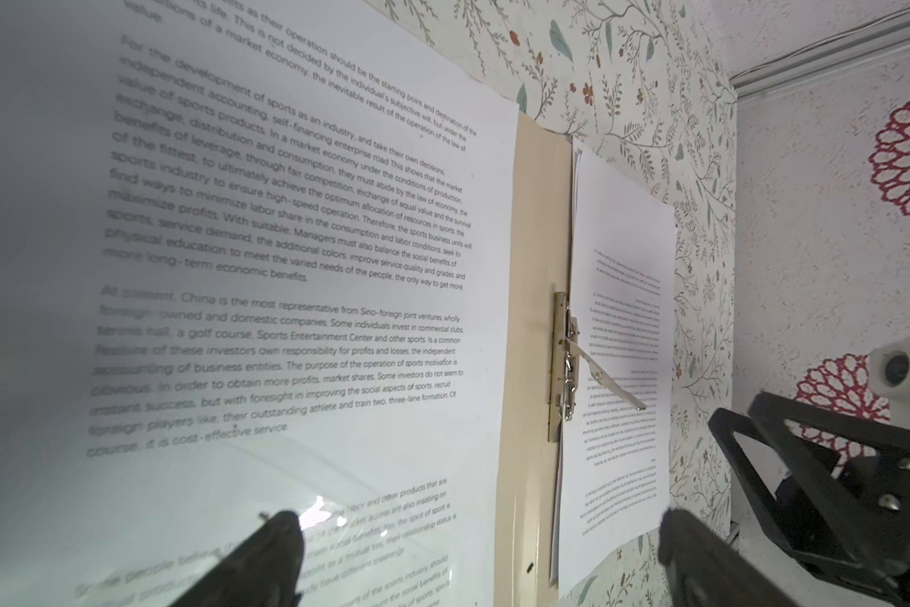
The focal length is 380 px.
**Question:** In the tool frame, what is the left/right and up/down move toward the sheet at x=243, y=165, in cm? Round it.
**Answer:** 9 cm to the left, then 7 cm up

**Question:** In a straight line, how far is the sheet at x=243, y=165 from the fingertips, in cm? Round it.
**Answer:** around 14 cm

